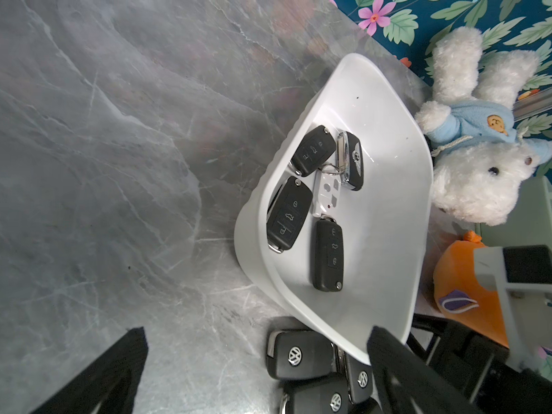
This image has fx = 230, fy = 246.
Q: Give me the direct distance from the storage box seen at [388, 178] to the point at [115, 259]. (Unit: mm) Leave out the unit.
A: 298
Q: whats closer to the camera the storage box seen at [388, 178] or the point at [344, 300]
A: point at [344, 300]
Q: need distance the point at [147, 58] to the point at [99, 386]
(Unit: mm) Leave out the unit.
A: 207
Q: Depth estimate for the point at [99, 386], please. (Unit: mm) Leave out the unit.
A: 65
Q: Who is nearer to the camera, the point at [33, 224] or the point at [404, 254]?
A: point at [33, 224]
Q: Along the viewing direction, how far away is the point at [115, 259]? (Unit: mm) Leave out the unit.
A: 143
